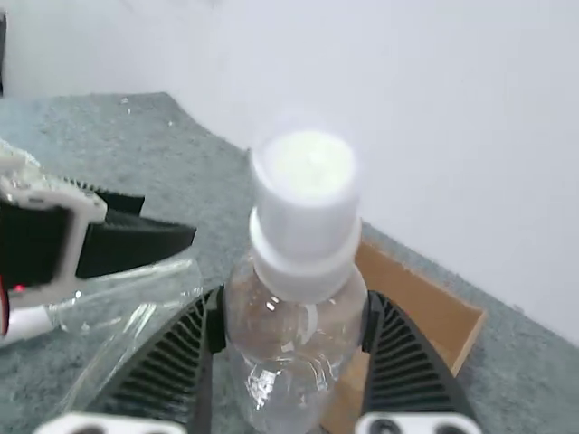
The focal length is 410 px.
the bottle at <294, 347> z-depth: 0.12 m.
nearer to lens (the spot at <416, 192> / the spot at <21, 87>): The spot at <416, 192>.
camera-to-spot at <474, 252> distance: 0.49 m.
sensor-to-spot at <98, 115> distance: 0.63 m.
